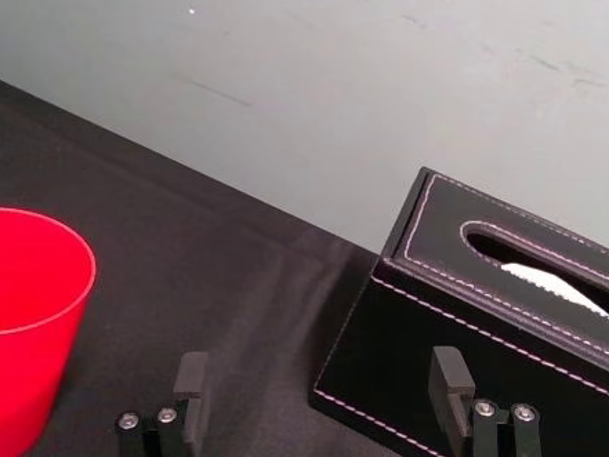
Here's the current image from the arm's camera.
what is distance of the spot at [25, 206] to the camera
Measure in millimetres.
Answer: 331
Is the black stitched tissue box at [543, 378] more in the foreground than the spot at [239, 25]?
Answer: yes
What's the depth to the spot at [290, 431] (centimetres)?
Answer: 26.3
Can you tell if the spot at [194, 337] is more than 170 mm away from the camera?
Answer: yes
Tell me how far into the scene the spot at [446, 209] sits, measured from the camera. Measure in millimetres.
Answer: 294
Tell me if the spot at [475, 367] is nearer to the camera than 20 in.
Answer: yes
